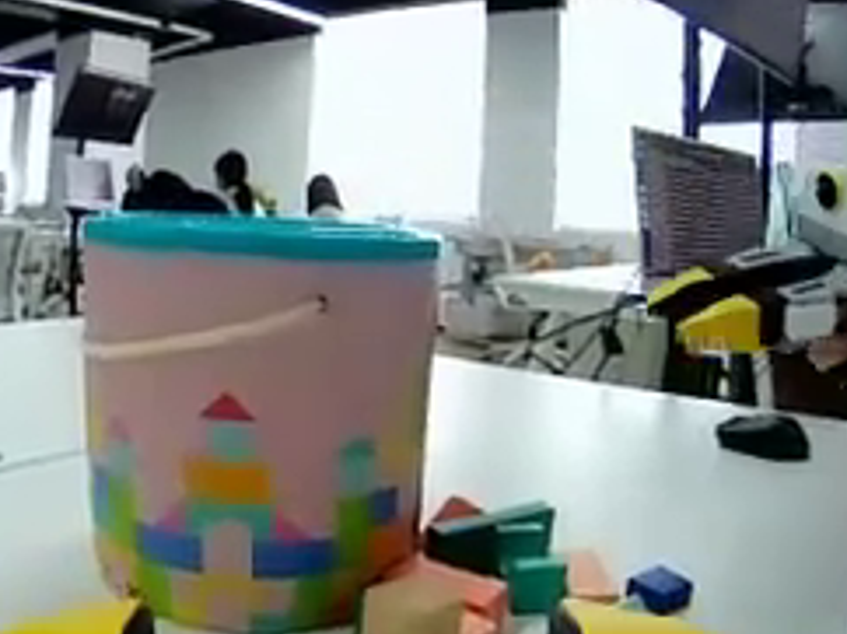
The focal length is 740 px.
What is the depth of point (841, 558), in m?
0.400
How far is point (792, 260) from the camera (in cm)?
40.3
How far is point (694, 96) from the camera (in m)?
1.118
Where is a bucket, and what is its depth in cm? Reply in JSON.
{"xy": [257, 348], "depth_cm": 32.4}
